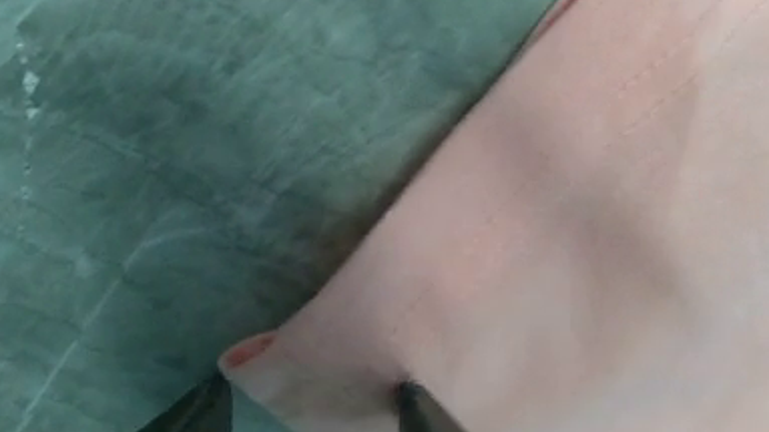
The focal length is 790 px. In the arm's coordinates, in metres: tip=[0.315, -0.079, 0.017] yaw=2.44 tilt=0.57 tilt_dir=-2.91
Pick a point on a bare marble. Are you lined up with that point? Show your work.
Bare marble: at (67, 89)
Spot straight below the gripper: (301, 382)
Gap right in the picture: about -0.036 m
Gap up in the picture: about 0.058 m
Picture right, in the arm's axes = (cos(yaw), sin(yaw)) = (cos(2.44), sin(2.44)) = (-0.764, 0.645)
Picture up, in the arm's axes = (-sin(yaw), cos(yaw)) = (-0.645, -0.764)
Move = gap right * picture right + gap up * picture up = -0.036 * (-0.764, 0.645) + 0.058 * (-0.645, -0.764) = (-0.010, -0.068) m
Goal = tip + move = (0.315, -0.079) + (-0.010, -0.068) = (0.305, -0.147) m
Distance to move = sqrt((-0.010)^2 + (-0.068)^2) = 0.069 m
Lined up (within 0.02 m)? 0.069 >= 0.02, so no
